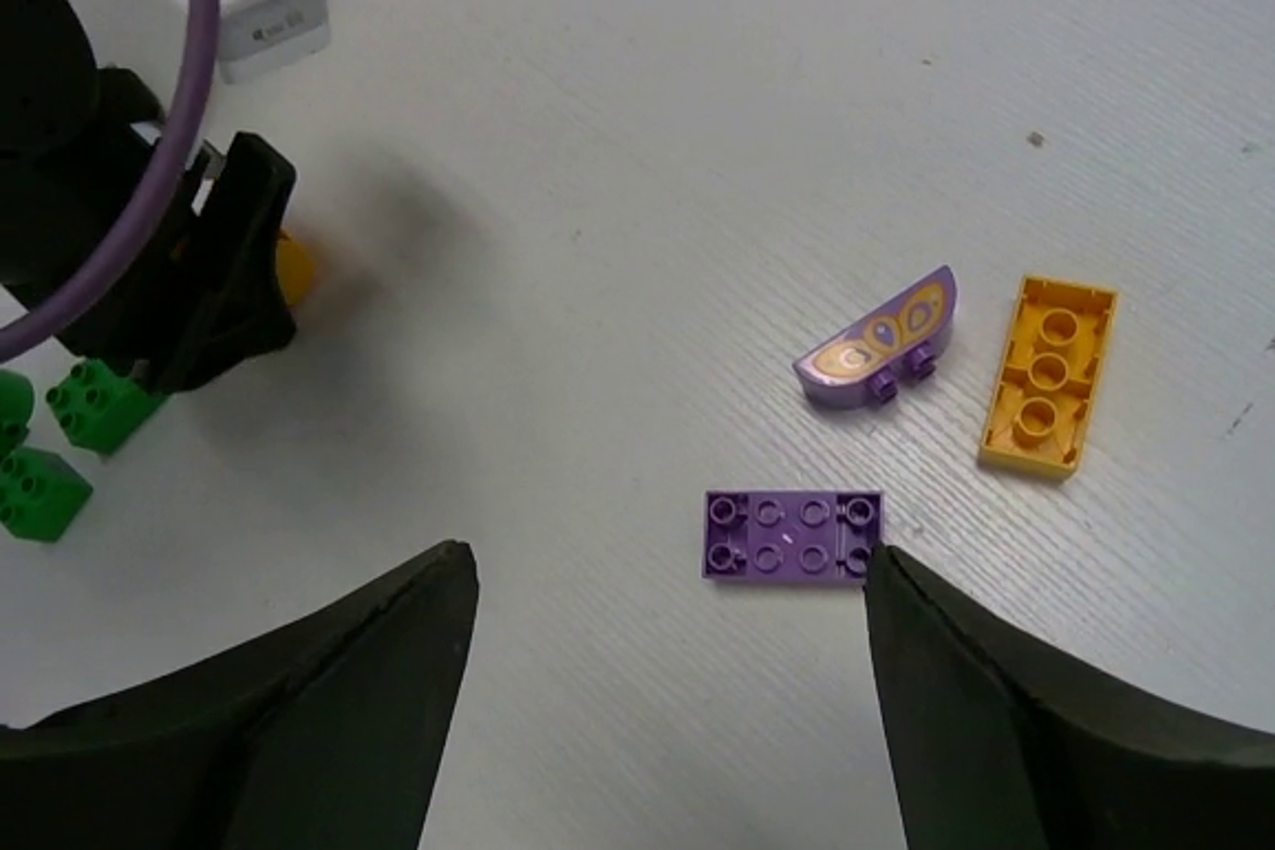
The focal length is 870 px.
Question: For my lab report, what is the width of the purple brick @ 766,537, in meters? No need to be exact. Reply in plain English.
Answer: Side to side, the width of the purple brick @ 766,537 is about 0.03 meters.

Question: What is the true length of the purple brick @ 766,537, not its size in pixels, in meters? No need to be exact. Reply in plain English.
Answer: The object referred to as the purple brick @ 766,537 is roughly 0.06 meters long.

